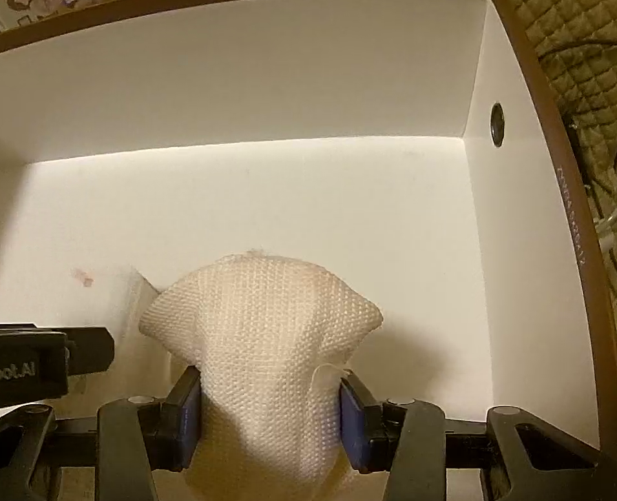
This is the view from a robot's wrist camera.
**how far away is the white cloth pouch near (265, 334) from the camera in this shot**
124 mm

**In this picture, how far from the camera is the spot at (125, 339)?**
213 mm

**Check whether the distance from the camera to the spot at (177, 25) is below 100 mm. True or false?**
False

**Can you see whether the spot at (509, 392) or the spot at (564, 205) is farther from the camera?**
The spot at (509, 392)

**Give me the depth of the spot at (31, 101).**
254 mm

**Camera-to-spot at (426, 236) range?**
254 mm

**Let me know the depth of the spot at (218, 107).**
267 mm

